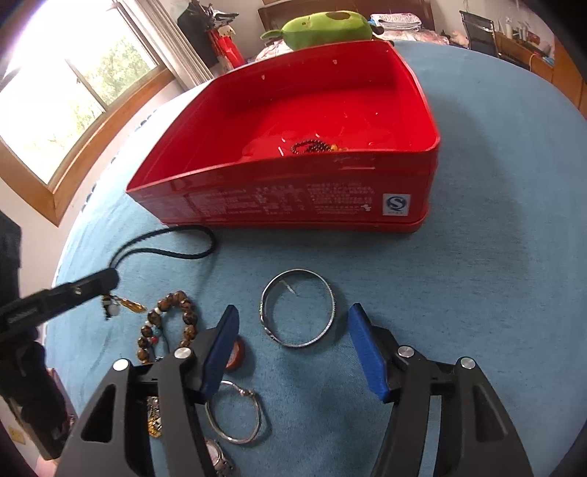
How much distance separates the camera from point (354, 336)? About 4.1 inches.
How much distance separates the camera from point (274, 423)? About 4.3 inches.
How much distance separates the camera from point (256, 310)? About 5.7 inches.
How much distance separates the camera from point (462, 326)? About 3.9 inches.
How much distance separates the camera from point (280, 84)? About 9.9 inches.
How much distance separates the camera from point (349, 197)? About 4.7 inches.
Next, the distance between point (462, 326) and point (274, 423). My estimate is 5.0 inches.
